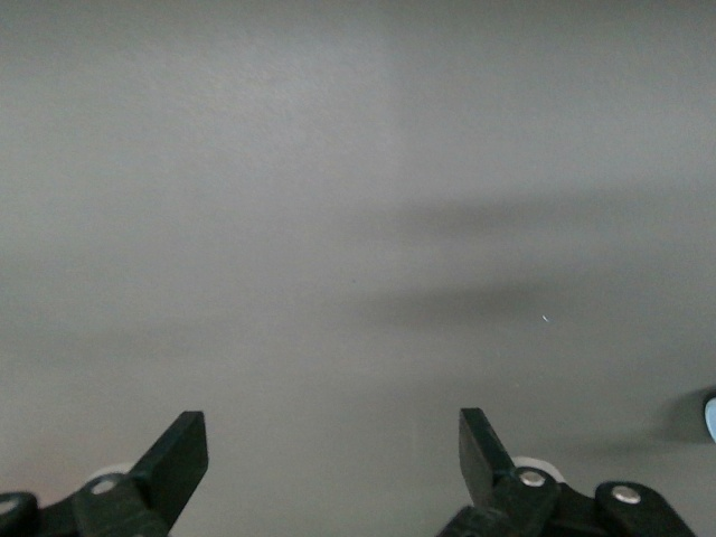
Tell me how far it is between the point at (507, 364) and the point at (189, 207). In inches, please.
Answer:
13.7 inches.
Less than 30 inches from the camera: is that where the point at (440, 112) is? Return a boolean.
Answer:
True
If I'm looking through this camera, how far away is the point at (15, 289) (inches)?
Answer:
17.2 inches.
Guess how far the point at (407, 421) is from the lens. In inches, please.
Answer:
18.3 inches.
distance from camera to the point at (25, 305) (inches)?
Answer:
17.4 inches.
